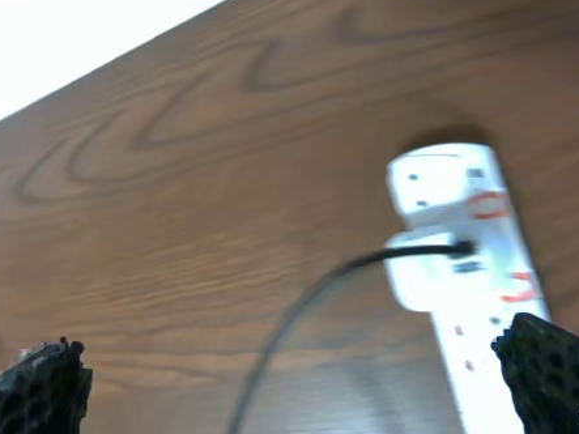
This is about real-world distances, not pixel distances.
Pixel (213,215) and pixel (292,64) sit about 0.153 metres from each other.
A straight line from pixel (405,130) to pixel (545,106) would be 0.094 metres long.
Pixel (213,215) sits 0.392 metres from the camera.
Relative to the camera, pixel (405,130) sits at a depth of 0.331 metres.
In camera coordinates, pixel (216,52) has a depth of 0.405 metres.
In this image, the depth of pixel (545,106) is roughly 0.295 metres.
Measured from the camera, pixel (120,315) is 0.426 metres away.
